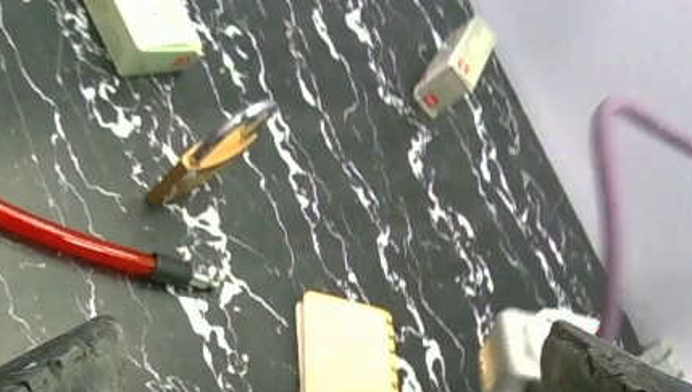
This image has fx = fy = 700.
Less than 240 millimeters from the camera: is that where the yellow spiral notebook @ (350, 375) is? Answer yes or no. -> no
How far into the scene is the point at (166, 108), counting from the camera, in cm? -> 49.4 centimeters
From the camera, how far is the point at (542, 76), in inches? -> 33.8 inches
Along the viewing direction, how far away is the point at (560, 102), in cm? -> 84.7 centimeters
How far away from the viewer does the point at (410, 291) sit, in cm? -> 57.0 centimeters
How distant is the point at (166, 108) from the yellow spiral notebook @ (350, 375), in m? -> 0.226 meters
